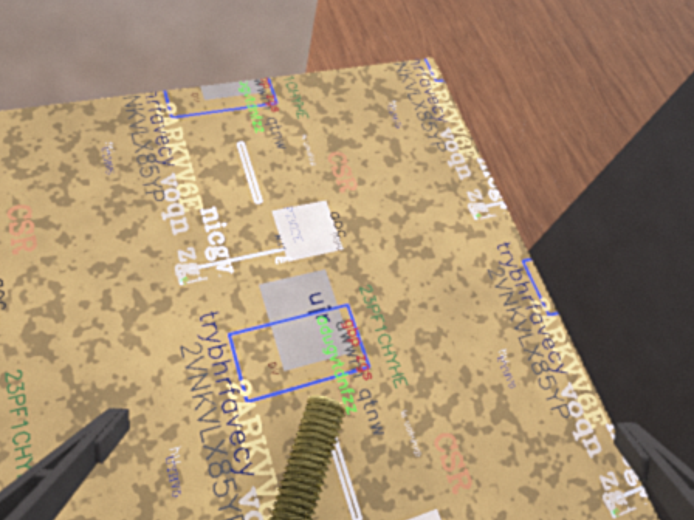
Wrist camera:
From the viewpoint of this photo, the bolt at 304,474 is twenty-eight centimetres away.
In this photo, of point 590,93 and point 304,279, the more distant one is point 590,93.
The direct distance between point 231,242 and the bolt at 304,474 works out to fourteen centimetres.
